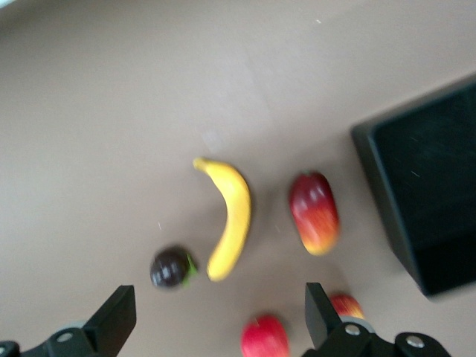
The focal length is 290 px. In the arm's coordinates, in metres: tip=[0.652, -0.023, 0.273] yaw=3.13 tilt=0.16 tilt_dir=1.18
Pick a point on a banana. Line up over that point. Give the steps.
Banana: pixel (228, 180)
Spot straight below the gripper: (243, 182)
Error right in the image ≈ -0.021 m
Error up in the image ≈ 0.006 m
Image right, in the arm's axes = (cos(yaw), sin(yaw)) = (cos(3.13), sin(3.13)) = (-1.000, 0.012)
Image up, in the arm's axes = (-sin(yaw), cos(yaw)) = (-0.012, -1.000)
Move = error right · image right + error up · image up = -0.021 · (-1.000, 0.012) + 0.006 · (-0.012, -1.000) = (0.021, -0.006) m
Goal = tip + move = (0.652, -0.023) + (0.021, -0.006) = (0.673, -0.029) m
Length of the move = √(0.021² + (-0.006)²) = 0.022 m
Already lined up (within 0.02 m)? 0.022 ≥ 0.02, so no
